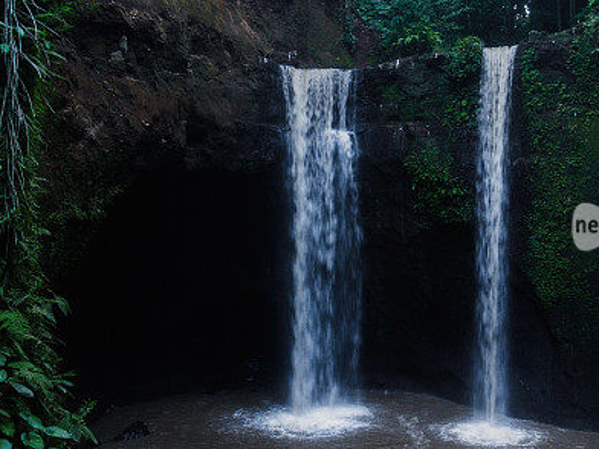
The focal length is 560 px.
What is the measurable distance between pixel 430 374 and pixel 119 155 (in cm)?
628

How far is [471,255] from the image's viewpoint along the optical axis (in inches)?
360

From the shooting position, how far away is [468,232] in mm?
9101

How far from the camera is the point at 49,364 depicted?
2926mm

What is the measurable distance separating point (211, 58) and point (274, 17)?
316 centimetres

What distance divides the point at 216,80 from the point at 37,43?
624cm

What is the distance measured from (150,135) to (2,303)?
5.26 meters

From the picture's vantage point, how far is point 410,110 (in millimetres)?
9794

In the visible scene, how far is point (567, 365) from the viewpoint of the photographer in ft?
26.9

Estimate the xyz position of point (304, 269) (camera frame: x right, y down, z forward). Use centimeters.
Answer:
(10, 79, 980)

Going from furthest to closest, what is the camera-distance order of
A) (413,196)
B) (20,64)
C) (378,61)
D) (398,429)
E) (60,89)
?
(378,61) > (413,196) > (398,429) > (60,89) > (20,64)

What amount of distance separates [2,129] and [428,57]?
8232 millimetres

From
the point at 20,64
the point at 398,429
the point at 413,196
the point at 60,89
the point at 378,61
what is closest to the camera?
the point at 20,64

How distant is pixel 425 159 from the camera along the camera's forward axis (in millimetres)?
9440

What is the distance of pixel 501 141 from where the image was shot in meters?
9.05

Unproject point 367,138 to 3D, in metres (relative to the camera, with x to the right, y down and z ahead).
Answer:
(1.20, -1.52, 9.77)

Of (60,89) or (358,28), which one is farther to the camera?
(358,28)

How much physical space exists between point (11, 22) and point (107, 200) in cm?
468

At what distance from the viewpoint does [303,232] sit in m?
9.75

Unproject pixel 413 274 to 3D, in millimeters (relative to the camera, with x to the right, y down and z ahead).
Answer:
(1988, 867, 9700)

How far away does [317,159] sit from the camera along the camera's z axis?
967 centimetres

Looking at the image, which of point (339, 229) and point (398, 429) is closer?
point (398, 429)

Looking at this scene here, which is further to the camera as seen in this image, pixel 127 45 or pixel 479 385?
pixel 479 385
